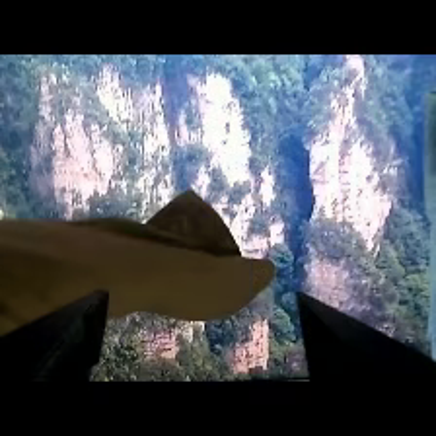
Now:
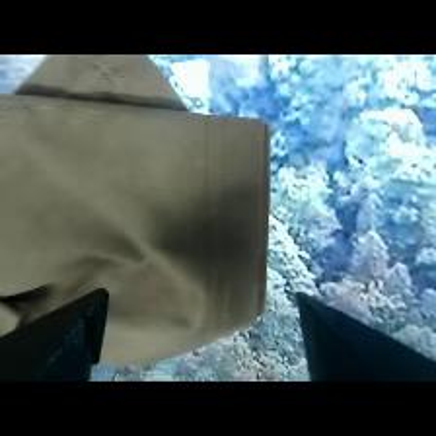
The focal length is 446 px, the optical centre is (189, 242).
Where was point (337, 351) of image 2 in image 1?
on the gripper
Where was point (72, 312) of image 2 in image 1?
on the gripper
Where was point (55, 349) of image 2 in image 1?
on the gripper
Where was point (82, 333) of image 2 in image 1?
on the gripper
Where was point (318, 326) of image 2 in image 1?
on the gripper
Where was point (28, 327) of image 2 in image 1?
on the gripper
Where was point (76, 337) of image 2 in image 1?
on the gripper
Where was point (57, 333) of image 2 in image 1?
on the gripper
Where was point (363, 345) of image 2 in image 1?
on the gripper
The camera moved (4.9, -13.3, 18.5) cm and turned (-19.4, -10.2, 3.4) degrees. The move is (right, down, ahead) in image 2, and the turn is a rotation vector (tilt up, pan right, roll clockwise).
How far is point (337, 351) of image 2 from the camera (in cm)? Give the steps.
In image 1: it moves with the camera, so can't triangulate
Depth by eye ≈ 13.3 cm
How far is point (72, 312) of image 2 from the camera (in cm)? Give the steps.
In image 1: it moves with the camera, so can't triangulate
Depth by eye ≈ 13.7 cm
